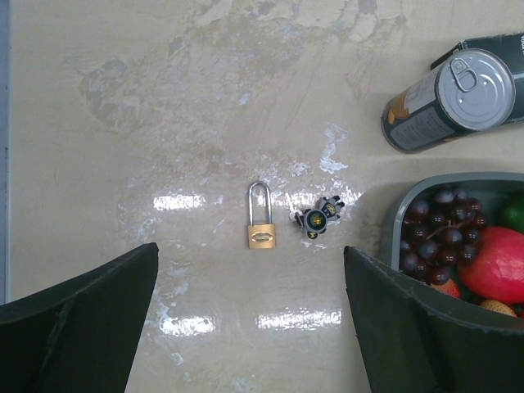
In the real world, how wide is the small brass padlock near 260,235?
2.5 cm
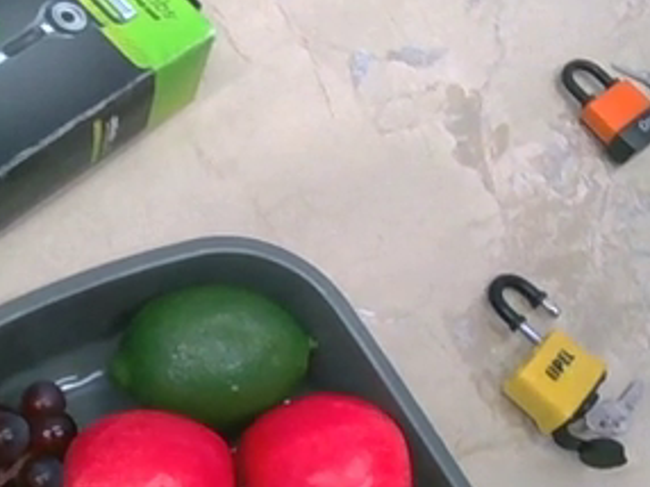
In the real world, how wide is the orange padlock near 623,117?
4.1 cm
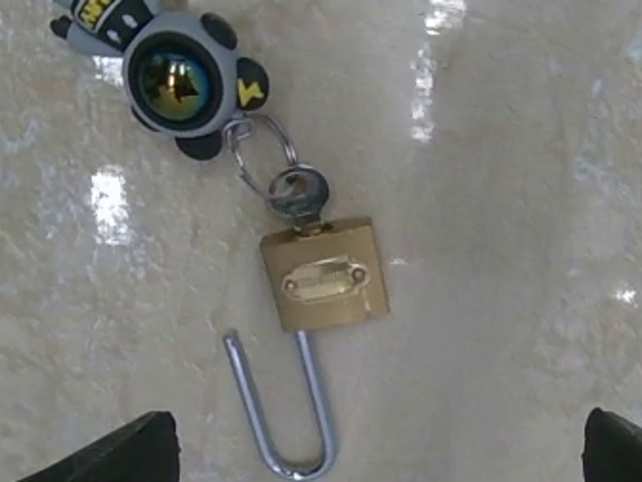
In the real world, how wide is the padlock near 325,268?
2.9 cm
